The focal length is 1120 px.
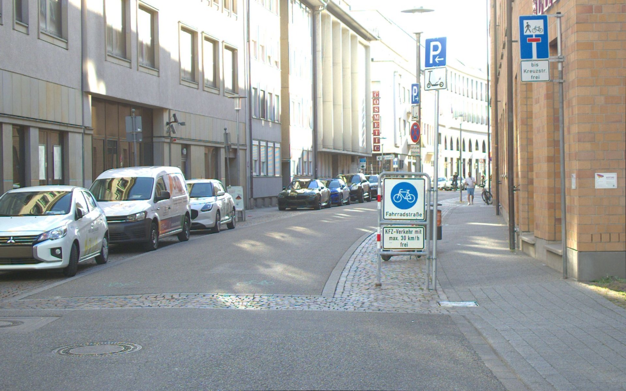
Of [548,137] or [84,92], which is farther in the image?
[84,92]

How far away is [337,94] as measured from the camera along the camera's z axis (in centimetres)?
7053

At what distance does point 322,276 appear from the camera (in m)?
17.0

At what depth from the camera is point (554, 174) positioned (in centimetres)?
1810

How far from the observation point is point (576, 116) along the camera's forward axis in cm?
1609

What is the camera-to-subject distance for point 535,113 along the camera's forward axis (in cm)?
2096

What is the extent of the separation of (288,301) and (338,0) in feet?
178

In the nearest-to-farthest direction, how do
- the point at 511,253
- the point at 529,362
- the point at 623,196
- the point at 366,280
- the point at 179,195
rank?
the point at 529,362
the point at 623,196
the point at 366,280
the point at 511,253
the point at 179,195

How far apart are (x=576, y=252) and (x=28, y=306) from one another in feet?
25.4

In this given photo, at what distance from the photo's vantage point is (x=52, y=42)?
2735 centimetres

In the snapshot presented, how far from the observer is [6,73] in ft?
79.6

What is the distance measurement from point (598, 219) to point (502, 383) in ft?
24.3

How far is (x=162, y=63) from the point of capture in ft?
124

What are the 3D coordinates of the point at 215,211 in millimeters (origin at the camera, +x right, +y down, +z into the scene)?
(-2551, 520, 29768)

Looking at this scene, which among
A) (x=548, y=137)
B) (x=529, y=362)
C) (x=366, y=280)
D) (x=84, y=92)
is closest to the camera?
(x=529, y=362)

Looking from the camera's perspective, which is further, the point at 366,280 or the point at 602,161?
the point at 366,280

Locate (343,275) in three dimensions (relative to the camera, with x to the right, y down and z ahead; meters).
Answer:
(0.50, 1.30, 17.37)

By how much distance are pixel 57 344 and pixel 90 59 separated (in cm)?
2138

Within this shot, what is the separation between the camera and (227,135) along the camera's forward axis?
45272 millimetres

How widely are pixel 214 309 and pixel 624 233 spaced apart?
611cm

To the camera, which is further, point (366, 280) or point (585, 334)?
point (366, 280)

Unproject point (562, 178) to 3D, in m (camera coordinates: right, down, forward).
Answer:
(4.05, -0.21, 18.00)

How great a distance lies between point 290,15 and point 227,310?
48192 millimetres
